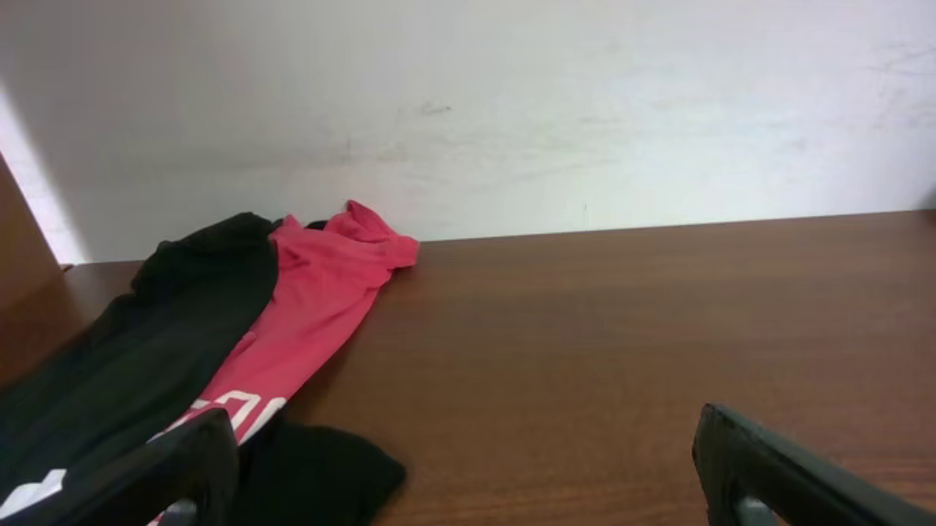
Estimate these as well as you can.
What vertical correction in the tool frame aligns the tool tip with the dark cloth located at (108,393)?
down: 0.150 m
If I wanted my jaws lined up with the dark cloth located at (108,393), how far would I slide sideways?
left: 0.248 m
